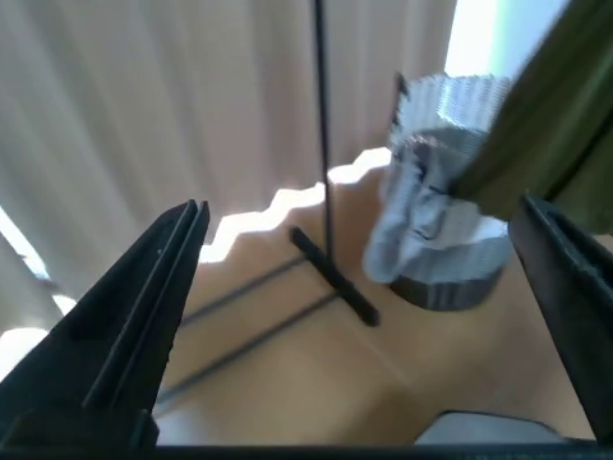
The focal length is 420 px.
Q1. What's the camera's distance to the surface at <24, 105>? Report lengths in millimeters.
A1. 773 millimetres

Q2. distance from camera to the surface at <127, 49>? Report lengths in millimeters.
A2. 812 millimetres

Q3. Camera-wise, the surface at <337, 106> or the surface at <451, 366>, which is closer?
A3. The surface at <451, 366>

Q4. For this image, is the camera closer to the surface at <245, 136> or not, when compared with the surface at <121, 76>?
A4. No

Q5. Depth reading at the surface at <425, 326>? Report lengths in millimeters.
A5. 1042 millimetres

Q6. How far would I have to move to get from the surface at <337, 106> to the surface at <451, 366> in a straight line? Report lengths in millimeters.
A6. 781 millimetres

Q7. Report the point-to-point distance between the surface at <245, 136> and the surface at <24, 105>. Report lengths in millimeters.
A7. 471 millimetres

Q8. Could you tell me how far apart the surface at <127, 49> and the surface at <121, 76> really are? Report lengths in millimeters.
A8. 53 millimetres

